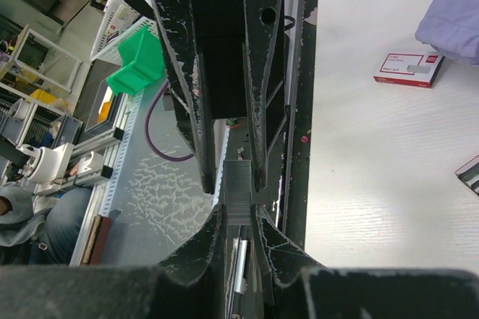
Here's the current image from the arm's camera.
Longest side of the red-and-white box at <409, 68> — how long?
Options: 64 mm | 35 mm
64 mm
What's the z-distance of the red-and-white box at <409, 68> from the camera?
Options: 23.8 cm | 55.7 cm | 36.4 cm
36.4 cm
